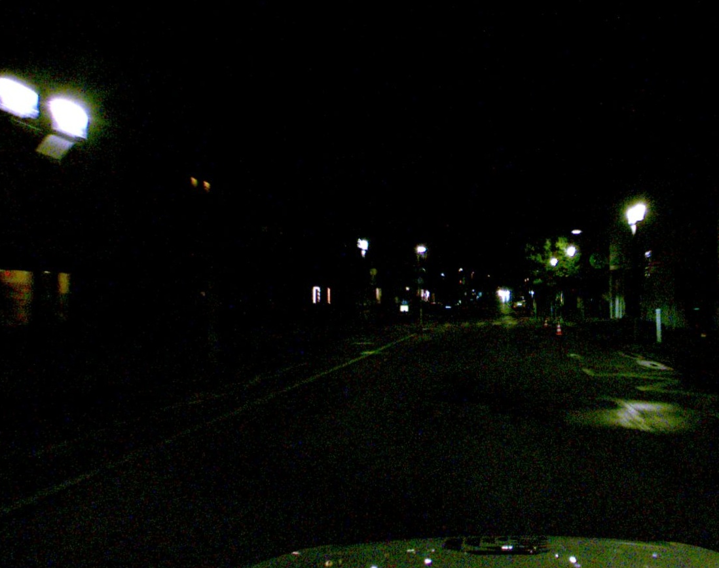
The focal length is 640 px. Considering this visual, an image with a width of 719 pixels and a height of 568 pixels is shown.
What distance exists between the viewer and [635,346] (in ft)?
58.0

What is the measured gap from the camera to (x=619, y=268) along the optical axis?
111ft

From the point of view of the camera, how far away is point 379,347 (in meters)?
21.4

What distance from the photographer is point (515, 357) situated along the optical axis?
53.2 ft

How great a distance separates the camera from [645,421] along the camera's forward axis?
721cm

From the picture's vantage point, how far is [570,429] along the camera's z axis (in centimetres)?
703

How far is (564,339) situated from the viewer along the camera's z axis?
2218 cm

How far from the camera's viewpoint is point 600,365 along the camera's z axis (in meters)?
13.5
